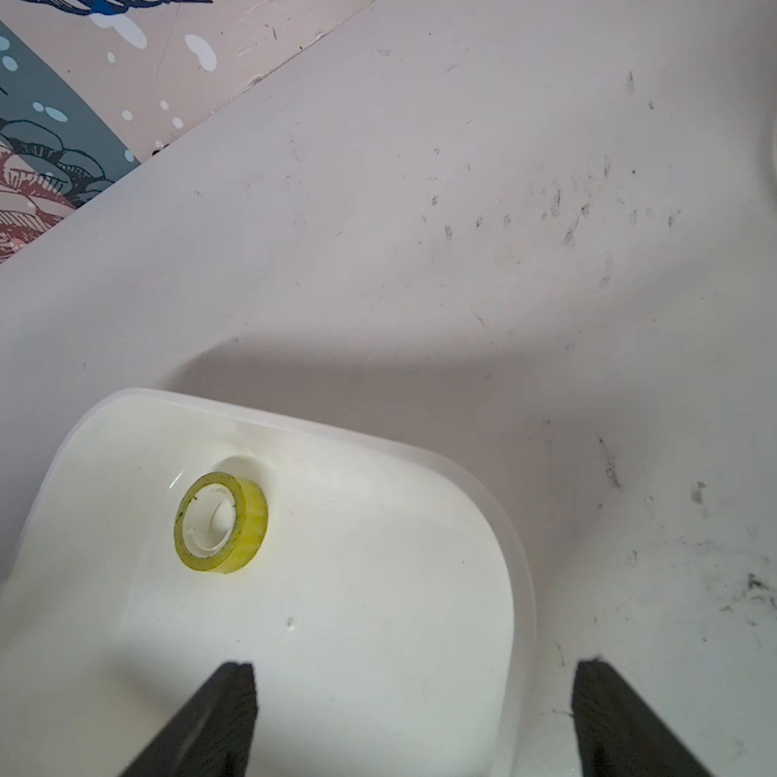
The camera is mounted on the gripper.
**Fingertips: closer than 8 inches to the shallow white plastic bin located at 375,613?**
yes

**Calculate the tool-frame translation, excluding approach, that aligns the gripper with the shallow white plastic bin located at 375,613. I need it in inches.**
To center the shallow white plastic bin located at 375,613 on the tool axis, the gripper moves 0.6 inches to the left and 3.5 inches down.

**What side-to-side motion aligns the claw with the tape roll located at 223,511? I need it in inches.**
Roughly 4.2 inches to the left for the tape roll located at 223,511.

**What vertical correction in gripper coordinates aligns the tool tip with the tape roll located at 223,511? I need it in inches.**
The TCP, moving up or down in the gripper frame to center on the tape roll located at 223,511, needs to go 3.2 inches down.

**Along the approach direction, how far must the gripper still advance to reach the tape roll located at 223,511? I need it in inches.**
6.1 inches in the pointing direction.

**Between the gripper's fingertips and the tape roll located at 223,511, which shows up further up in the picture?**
In the picture, the tape roll located at 223,511 appears further up.

